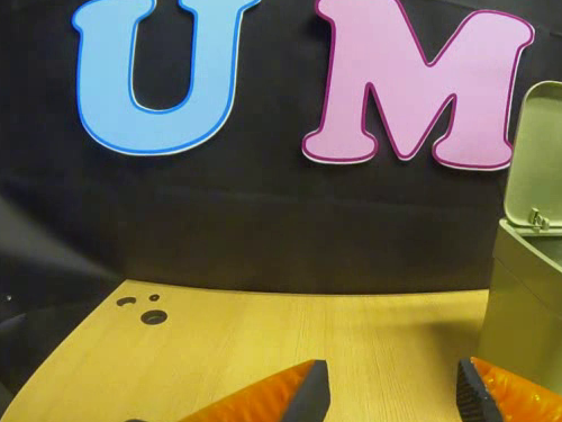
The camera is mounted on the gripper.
[INFO] depth at the black cloth wall @ x=232, y=216: 0.602 m.
[INFO] depth at point x=388, y=164: 0.536 m.
[INFO] depth at point x=454, y=373: 0.430 m.
[INFO] depth at point x=476, y=419: 0.094 m.
[INFO] depth at point x=500, y=281: 0.345 m.
[INFO] depth at the wooden table @ x=232, y=351: 0.522 m.
[INFO] point x=516, y=290 camera distance: 0.300 m.
[INFO] point x=423, y=203 depth (from camera): 0.556 m.
